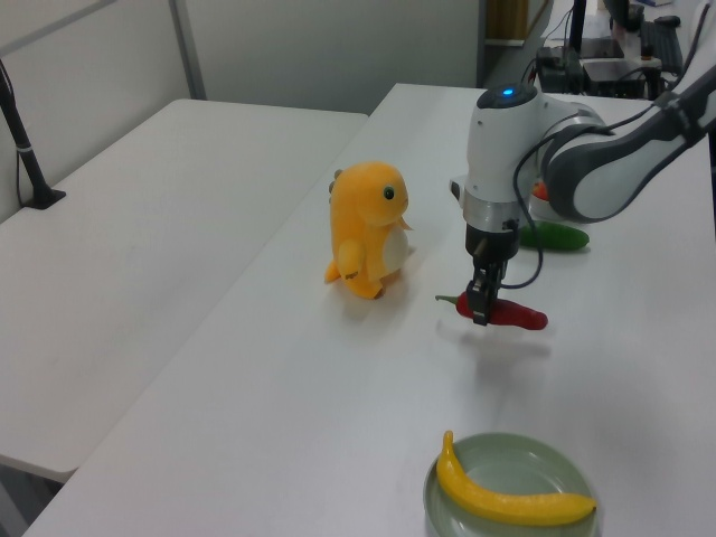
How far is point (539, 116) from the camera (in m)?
0.820
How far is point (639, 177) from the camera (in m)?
0.765
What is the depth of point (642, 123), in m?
0.753
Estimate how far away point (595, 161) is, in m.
0.757
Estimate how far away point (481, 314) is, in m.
1.004
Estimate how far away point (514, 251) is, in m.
0.935
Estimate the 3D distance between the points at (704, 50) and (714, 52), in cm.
1.2
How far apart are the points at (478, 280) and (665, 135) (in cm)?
30.9
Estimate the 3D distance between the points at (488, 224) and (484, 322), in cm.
18.9
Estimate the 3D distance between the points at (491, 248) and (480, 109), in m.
0.195
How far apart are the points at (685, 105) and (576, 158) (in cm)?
12.2
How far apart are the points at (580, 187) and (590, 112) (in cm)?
14.1
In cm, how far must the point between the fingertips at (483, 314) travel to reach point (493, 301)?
2.6
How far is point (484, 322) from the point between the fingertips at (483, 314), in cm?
2.7
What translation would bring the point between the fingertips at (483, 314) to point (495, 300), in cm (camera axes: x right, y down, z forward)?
1.7, -2.2, -0.2
